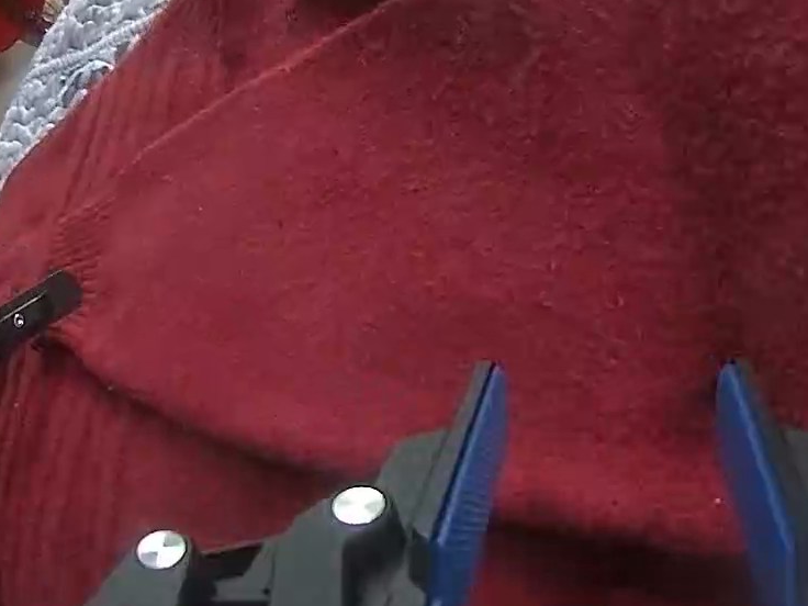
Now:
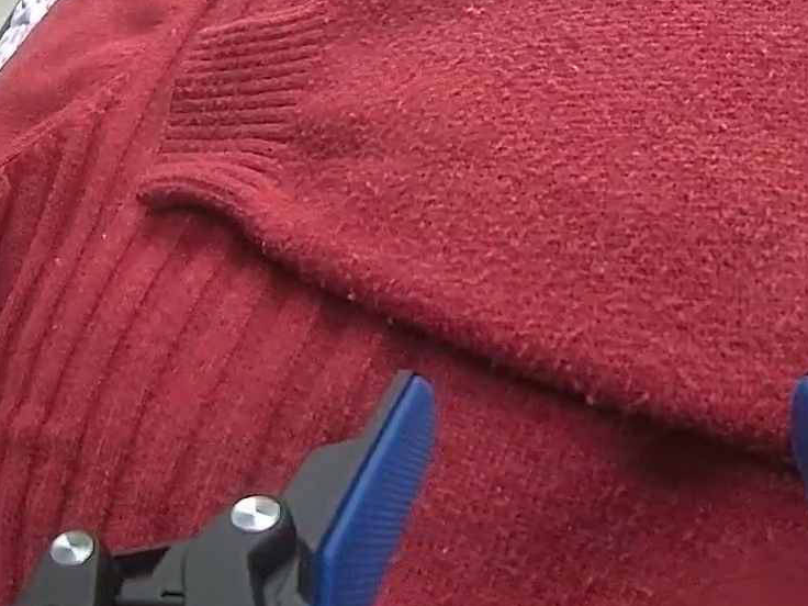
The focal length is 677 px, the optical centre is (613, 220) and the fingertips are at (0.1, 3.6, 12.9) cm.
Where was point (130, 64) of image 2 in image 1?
[28, 253]
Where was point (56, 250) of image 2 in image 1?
out of view
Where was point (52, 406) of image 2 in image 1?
[6, 527]
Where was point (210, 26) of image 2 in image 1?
[65, 216]
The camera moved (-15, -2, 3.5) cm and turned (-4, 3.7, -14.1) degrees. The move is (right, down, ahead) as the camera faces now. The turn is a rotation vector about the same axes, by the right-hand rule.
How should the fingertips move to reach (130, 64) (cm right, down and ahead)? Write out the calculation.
Match in image 1: (28, 253)
Lens distortion: too large to triangulate
Depth ~ 22.8 cm
Right of the camera ~ -20.6 cm
Down from the camera ~ -6.7 cm
From the fingertips = (right, down, depth) - fingertips = (-20.6, -6.7, 22.8) - (0.1, 3.6, 12.9) = (-20.7, -10.3, 9.9) cm
Between the fingers? no
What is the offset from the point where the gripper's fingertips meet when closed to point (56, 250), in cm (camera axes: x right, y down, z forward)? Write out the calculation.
Match in image 1: out of view, so can't triangulate
Depth ~ 19.3 cm
Right of the camera ~ -21.3 cm
Down from the camera ~ 1.2 cm
From the fingertips = (right, down, depth) - fingertips = (-21.3, 1.2, 19.3) - (0.1, 3.6, 12.9) = (-21.4, -2.4, 6.4) cm
Between the fingers? no
